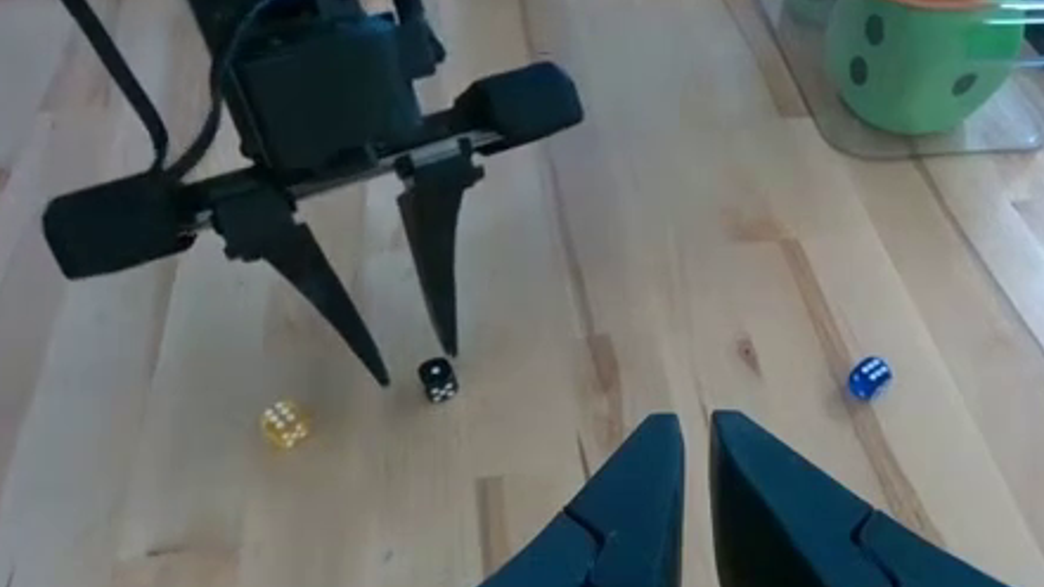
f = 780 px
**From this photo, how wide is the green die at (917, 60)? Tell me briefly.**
Somewhere near 10.2 centimetres.

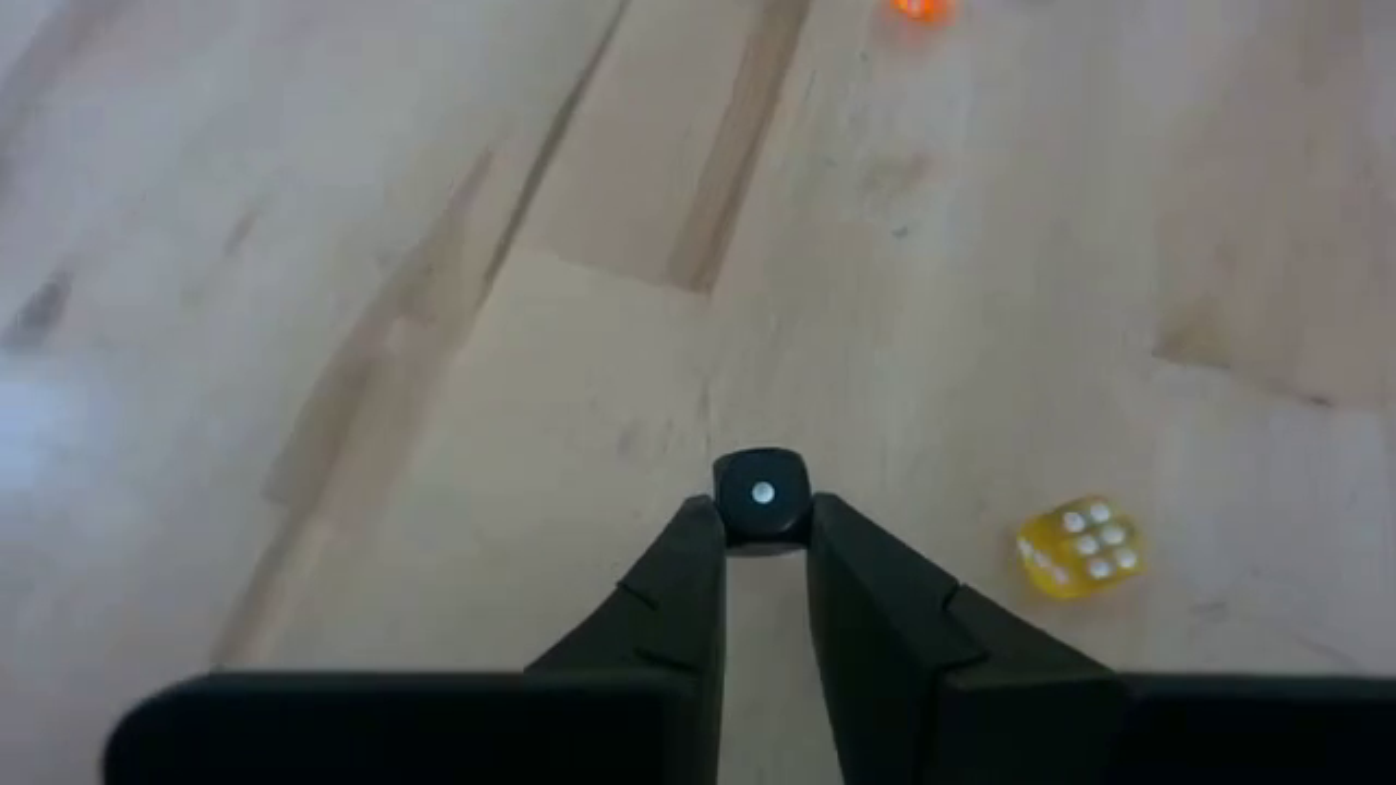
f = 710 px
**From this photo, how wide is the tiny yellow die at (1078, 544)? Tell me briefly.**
Somewhere near 1.8 centimetres.

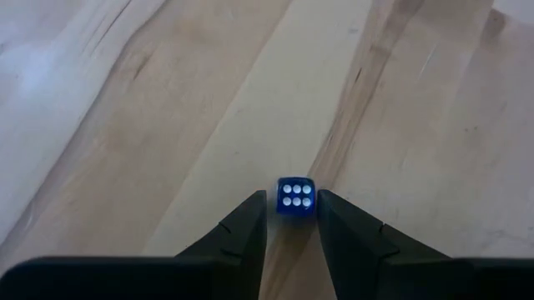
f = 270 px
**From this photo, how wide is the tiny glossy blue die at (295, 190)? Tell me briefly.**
Somewhere near 1.4 centimetres.

